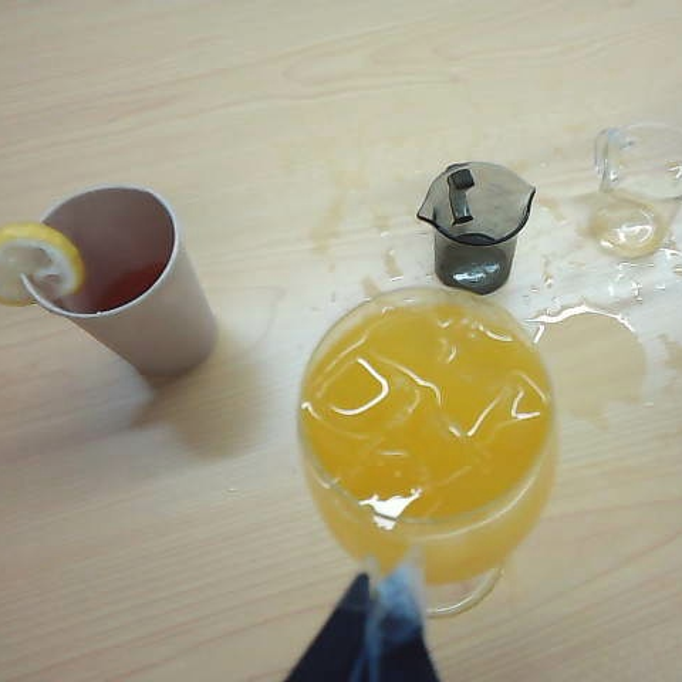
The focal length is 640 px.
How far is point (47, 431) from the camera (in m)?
0.364
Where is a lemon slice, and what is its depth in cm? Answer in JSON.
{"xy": [36, 252], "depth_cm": 30.0}
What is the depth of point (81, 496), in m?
0.347
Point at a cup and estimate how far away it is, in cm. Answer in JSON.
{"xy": [139, 301], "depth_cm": 29.5}
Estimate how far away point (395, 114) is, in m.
0.474
